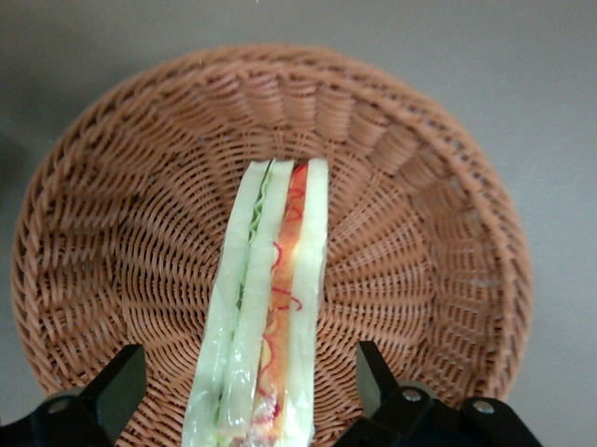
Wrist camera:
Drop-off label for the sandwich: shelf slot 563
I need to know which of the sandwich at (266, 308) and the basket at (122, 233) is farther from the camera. The basket
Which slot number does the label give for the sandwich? The label gives slot 563.
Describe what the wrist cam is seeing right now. A wrapped sandwich with white bread and green and orange-red fillings lies in a round woven basket. The basket sits on a plain grey surface. Two black gripper fingers show at the bottom corners of the view.
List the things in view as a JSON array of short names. ["wrapped sandwich", "round woven basket", "grey surface", "gripper fingers"]
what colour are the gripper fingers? The gripper fingers are black.
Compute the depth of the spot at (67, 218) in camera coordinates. 0.211 metres
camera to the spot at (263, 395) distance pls 0.143 metres
